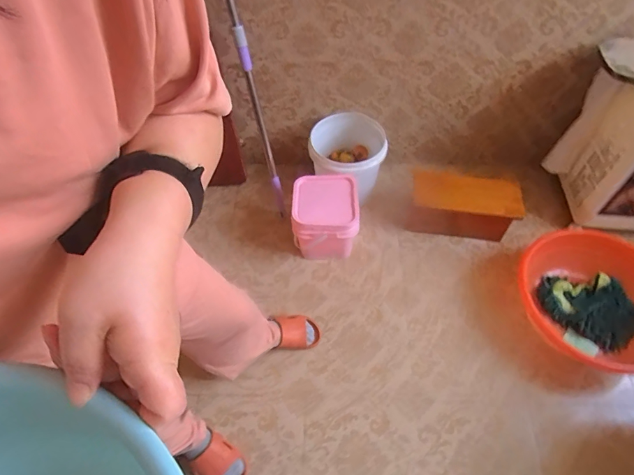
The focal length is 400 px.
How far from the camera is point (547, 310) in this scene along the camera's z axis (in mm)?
1228

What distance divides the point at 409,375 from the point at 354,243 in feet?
1.52

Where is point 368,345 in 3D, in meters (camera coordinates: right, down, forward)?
(0.155, 0.326, 1.196)

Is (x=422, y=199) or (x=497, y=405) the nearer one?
(x=497, y=405)

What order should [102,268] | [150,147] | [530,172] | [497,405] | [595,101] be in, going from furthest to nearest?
1. [530,172]
2. [595,101]
3. [497,405]
4. [150,147]
5. [102,268]

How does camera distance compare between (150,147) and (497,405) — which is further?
(497,405)

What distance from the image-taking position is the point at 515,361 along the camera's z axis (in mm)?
1150

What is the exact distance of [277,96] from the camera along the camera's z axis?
1.37m

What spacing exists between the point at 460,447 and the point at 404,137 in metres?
1.04

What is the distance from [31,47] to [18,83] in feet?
0.07

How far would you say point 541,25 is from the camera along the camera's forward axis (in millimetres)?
1155

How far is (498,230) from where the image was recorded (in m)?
1.26

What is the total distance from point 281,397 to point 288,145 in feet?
3.02

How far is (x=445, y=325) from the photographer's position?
3.995ft

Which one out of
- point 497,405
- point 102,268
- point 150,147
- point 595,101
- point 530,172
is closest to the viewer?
point 102,268

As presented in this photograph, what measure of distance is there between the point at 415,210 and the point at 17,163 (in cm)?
135.0

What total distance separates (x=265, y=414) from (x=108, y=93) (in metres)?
1.02

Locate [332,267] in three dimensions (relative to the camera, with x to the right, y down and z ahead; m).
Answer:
(0.051, 0.101, 1.341)

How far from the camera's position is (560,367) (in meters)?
1.13

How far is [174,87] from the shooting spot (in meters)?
0.30

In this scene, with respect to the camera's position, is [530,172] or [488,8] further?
[530,172]

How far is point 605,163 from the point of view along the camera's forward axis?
124.0 cm

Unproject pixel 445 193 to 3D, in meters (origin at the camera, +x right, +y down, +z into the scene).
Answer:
(0.466, -0.159, 1.438)
